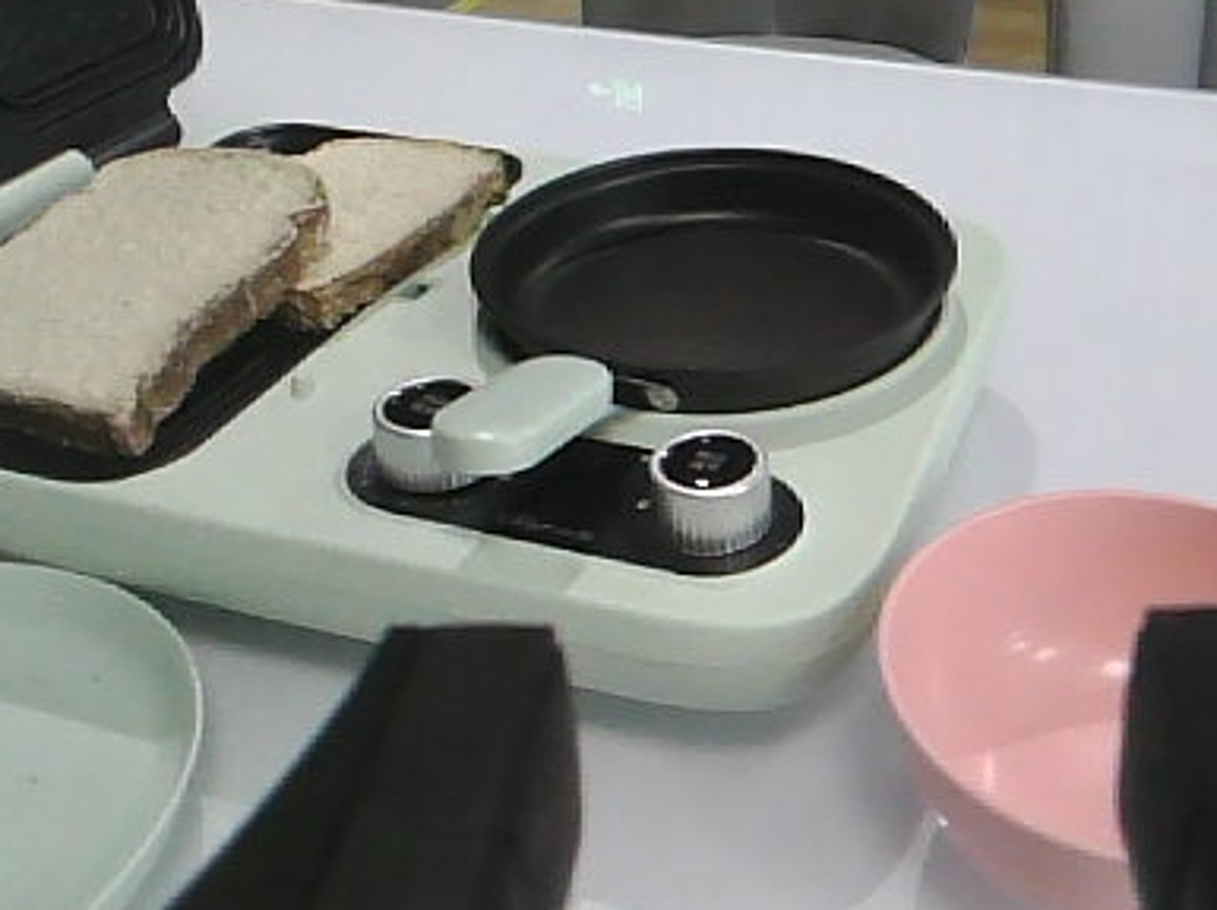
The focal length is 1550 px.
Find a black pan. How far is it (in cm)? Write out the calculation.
Position in the image: (734, 279)
Endpoints: (472, 279), (949, 279)
Span in the image = 949 − 472 = 477 px
Real span ≈ 15.9 cm
Depth = focal length × real span ÷ span in the image = 1550 × 15.9 ÷ 477 = 51.7 cm
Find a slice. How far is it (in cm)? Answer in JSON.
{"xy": [80, 333], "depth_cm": 47.2}
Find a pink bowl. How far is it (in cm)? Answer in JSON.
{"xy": [1006, 627], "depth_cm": 42.5}
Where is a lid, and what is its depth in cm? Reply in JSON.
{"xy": [4, 7], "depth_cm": 58.4}
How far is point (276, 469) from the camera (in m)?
0.45
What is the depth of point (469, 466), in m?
0.39
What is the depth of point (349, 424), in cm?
46.5
